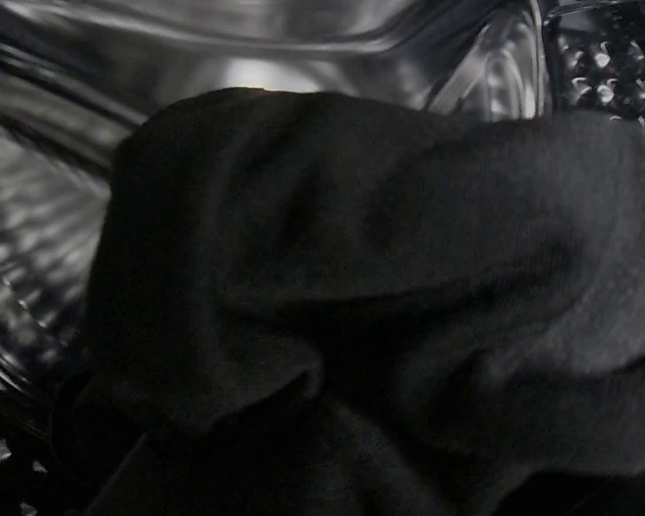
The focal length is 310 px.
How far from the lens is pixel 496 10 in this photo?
169 millimetres

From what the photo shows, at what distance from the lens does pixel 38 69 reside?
0.247 feet

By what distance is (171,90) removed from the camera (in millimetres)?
101

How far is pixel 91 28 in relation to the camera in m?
0.08

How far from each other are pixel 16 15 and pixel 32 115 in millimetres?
50

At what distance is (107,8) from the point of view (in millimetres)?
77

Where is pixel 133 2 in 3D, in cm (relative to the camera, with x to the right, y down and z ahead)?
(-7.3, -10.4, 8.2)

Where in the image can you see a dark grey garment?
(427, 299)

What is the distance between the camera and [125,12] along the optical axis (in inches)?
3.18

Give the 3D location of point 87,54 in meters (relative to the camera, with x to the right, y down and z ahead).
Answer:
(-0.091, -0.079, 0.081)

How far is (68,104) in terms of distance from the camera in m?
0.09

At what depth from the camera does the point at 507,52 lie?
20.2 centimetres
